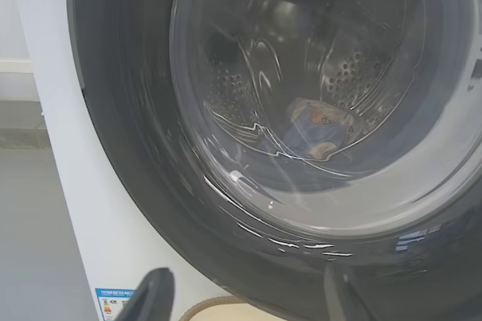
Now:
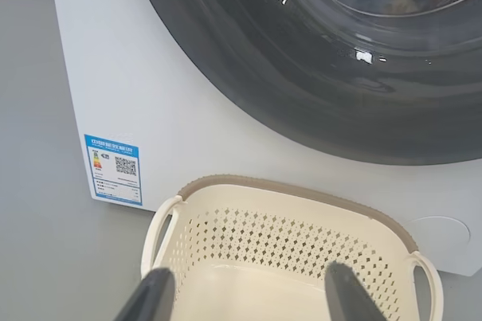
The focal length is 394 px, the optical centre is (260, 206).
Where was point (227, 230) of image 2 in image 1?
out of view
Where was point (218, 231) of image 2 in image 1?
out of view
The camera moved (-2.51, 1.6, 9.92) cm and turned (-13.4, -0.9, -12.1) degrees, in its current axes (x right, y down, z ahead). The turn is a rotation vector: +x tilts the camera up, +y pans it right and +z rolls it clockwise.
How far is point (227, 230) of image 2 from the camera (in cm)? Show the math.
Same point in image 1: out of view, so can't triangulate
Depth: about 47.0 cm
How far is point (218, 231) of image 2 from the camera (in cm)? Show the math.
Same point in image 1: out of view, so can't triangulate
Depth: about 46.9 cm
